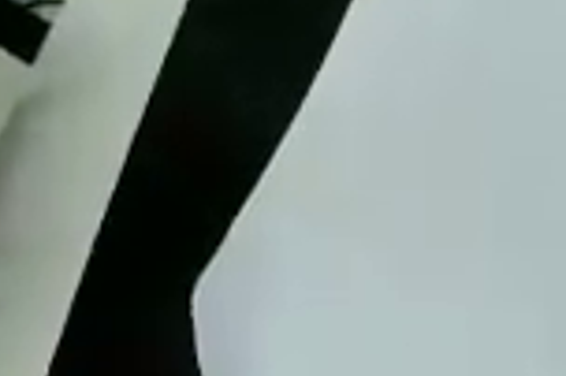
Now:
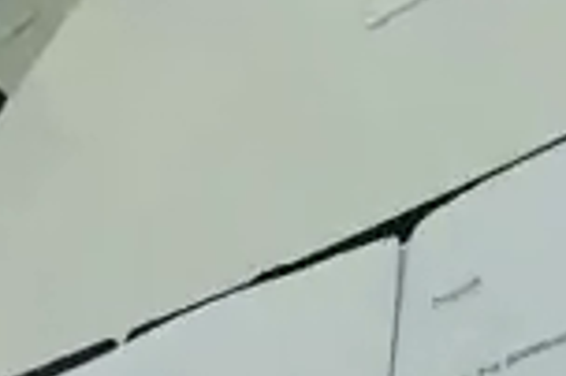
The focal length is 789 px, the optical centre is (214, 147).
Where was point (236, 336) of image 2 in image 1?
out of view
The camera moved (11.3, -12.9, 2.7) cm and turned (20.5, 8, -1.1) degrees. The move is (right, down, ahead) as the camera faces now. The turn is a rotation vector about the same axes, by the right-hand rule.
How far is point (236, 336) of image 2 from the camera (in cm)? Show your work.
In image 1: out of view, so can't triangulate
Depth by eye ≈ 19.4 cm
